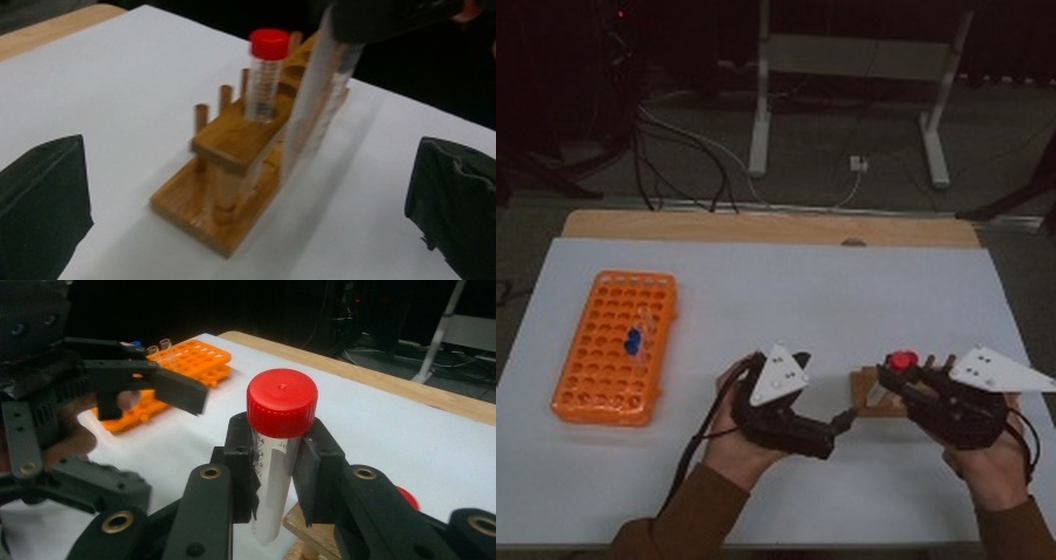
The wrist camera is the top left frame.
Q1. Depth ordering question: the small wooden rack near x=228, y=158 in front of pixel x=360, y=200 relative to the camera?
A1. Yes

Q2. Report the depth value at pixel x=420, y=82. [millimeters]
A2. The depth is 714 millimeters.

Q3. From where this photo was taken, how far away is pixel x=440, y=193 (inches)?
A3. It's roughly 3.1 inches from the lens.

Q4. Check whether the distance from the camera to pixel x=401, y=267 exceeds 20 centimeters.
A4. Yes

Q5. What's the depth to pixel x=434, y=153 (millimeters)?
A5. Roughly 82 millimeters from the viewpoint.

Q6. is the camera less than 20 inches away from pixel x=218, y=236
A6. Yes

